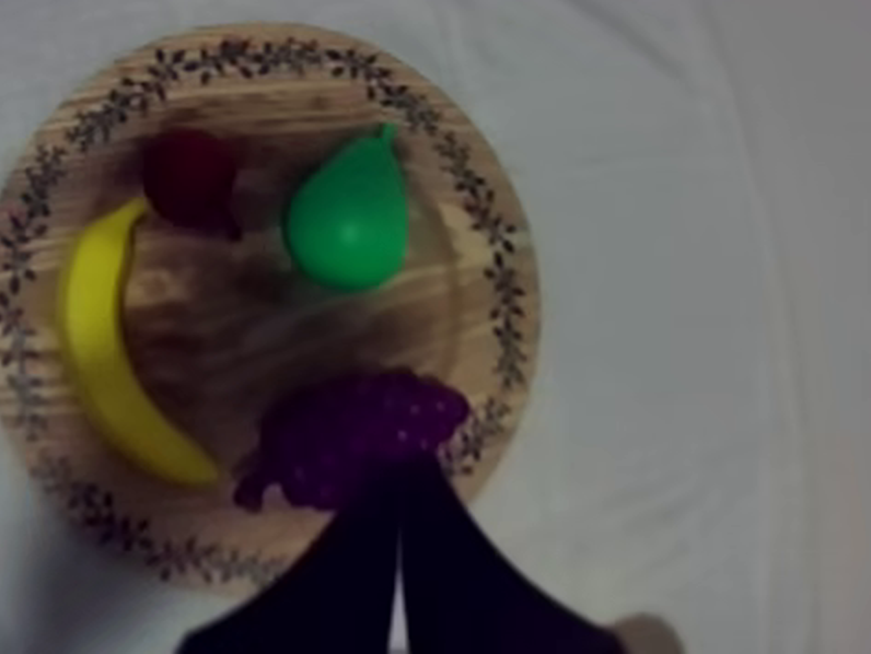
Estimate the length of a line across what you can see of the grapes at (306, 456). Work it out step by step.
Physical size ≈ 12.3 cm
Edge pixels: (235, 498), (436, 382)
Size in pixels = √((436 - 235)² + (498 - 382)²) = 232 px
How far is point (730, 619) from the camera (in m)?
0.491
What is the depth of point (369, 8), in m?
0.390
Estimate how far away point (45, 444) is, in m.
0.322
